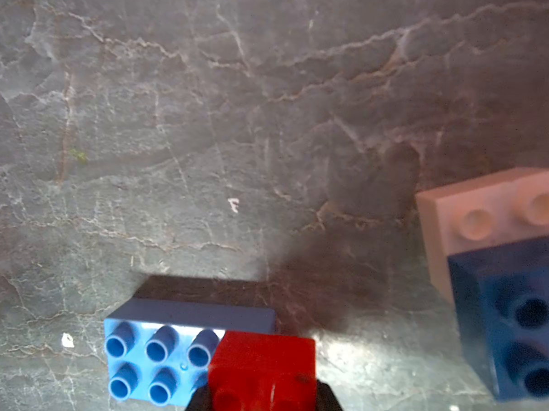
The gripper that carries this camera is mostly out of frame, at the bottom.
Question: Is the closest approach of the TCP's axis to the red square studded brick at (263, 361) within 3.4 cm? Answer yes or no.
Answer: yes

